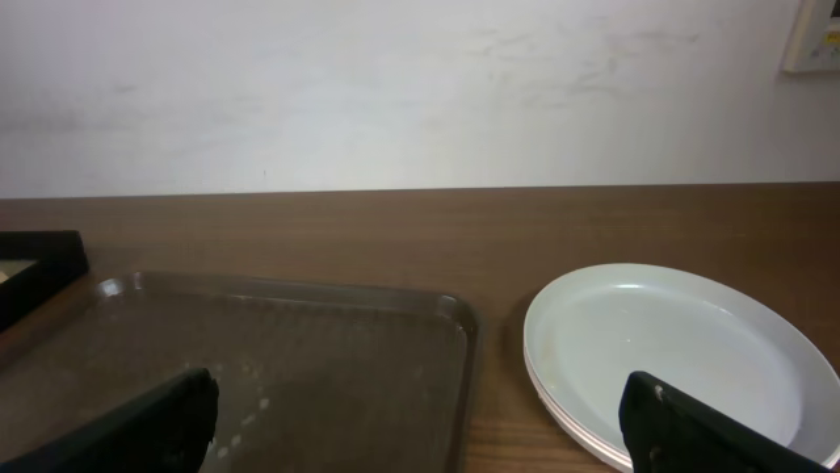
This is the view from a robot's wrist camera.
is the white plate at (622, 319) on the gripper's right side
Yes
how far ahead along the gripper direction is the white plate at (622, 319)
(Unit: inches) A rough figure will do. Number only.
8
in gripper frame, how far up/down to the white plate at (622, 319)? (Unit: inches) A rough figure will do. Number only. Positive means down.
5
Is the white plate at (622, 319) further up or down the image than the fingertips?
Up
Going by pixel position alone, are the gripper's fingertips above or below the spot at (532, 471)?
Above
